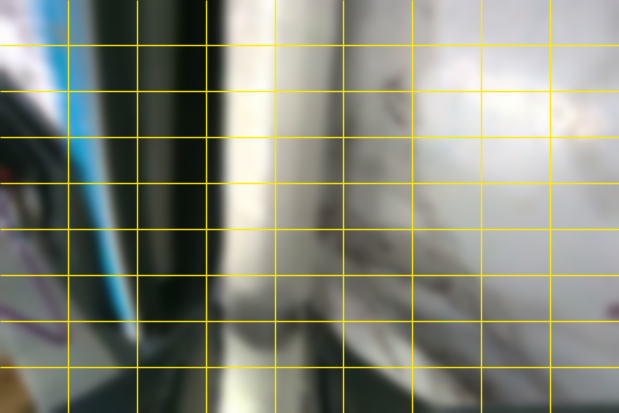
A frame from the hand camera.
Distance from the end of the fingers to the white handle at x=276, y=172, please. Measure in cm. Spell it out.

Five centimetres

